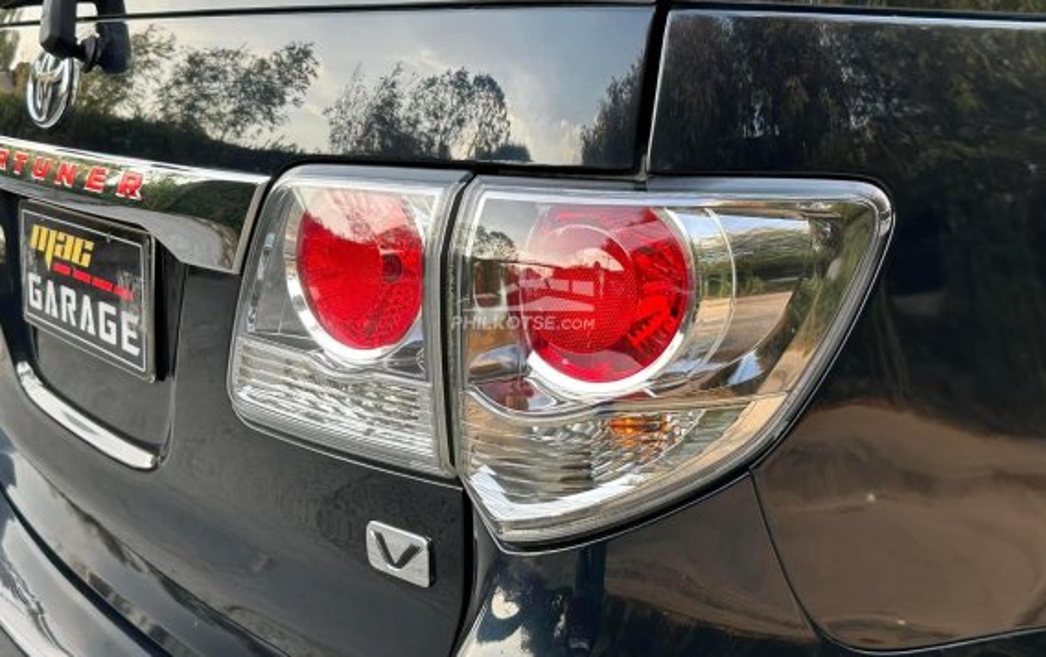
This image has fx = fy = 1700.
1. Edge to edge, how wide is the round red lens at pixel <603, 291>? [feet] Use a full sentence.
The real width of the round red lens at pixel <603, 291> is roughly 0.5 feet.
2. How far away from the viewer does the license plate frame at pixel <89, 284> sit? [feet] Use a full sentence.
The z-distance from the camera to the license plate frame at pixel <89, 284> is 6.5 feet.
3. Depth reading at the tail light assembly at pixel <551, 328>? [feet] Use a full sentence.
In this image, the depth of the tail light assembly at pixel <551, 328> is roughly 4.7 feet.
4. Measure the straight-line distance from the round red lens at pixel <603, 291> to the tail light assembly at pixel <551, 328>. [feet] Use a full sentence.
The tail light assembly at pixel <551, 328> lies at a distance from the round red lens at pixel <603, 291> of about 0.2 feet.
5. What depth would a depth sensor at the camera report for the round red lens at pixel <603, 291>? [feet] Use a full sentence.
In this image, the depth of the round red lens at pixel <603, 291> is roughly 4.6 feet.
